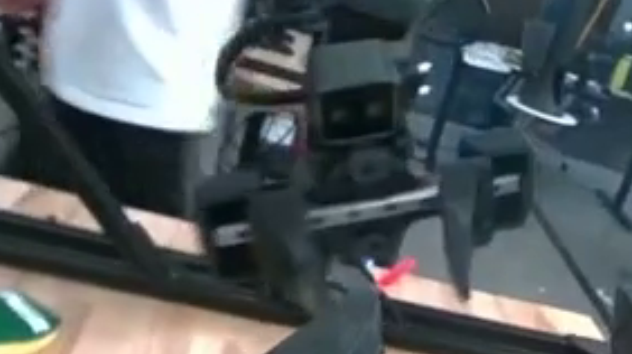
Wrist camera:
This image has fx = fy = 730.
**Let me know how far beyond the spot at pixel (x=467, y=222) the spot at pixel (x=252, y=334) sits along the viewing direction.**
The spot at pixel (x=252, y=334) is 34.4 cm farther back.

**Looking at this photo, what's the depth of the spot at pixel (x=337, y=54)?**
38.8 cm from the camera.

**depth from camera for the spot at pixel (x=451, y=202)**
Its depth is about 37.9 cm.

**Check if the spot at pixel (x=207, y=229) is closer to camera than the spot at pixel (x=467, y=323). Yes or no?**
Yes

